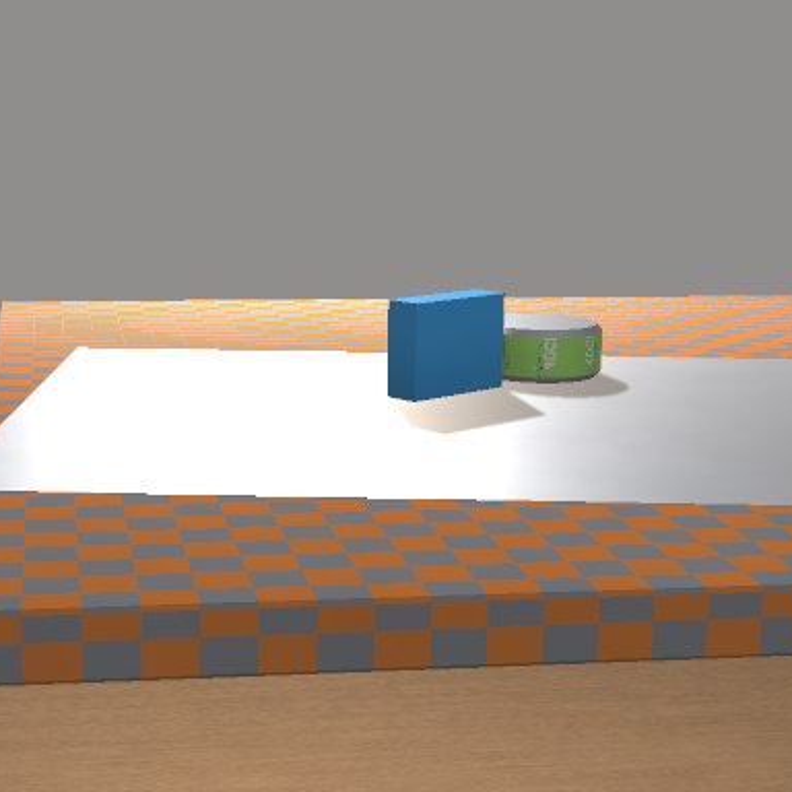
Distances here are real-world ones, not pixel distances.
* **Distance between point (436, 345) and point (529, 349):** 3.4 in
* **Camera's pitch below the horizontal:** 11 degrees
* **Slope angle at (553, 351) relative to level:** 90 degrees
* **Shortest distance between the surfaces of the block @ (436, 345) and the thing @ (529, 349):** 0.6 in
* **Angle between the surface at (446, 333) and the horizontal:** 90 degrees
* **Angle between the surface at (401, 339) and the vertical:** 0 degrees
